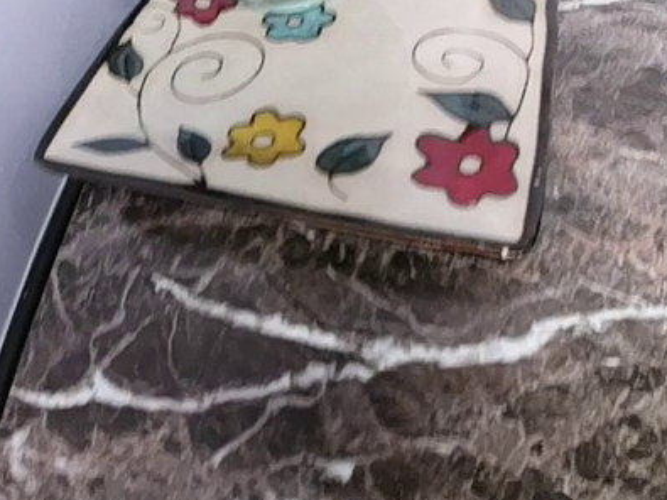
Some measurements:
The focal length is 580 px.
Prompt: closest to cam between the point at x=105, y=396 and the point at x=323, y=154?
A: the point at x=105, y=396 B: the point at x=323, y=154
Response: A

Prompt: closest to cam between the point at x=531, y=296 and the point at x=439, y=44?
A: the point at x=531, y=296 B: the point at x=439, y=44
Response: A

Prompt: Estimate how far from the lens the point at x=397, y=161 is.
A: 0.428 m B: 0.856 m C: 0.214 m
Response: C

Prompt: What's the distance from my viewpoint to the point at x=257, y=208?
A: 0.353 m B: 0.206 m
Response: B

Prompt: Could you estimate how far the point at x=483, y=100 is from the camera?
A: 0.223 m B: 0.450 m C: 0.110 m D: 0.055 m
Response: A

